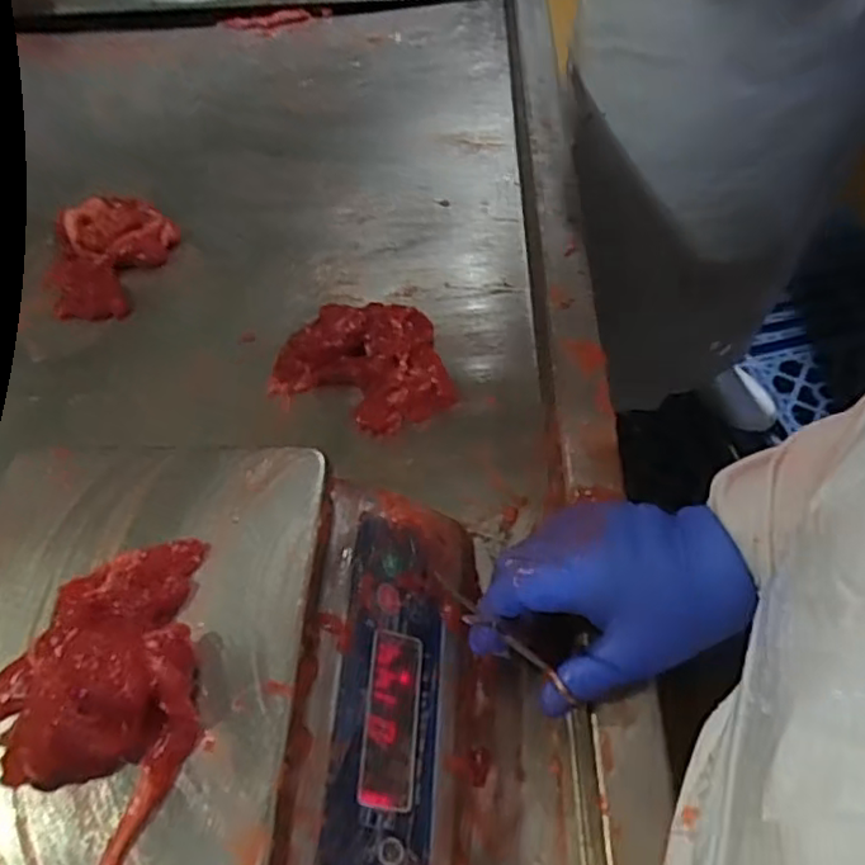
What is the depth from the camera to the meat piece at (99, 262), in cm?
70.1
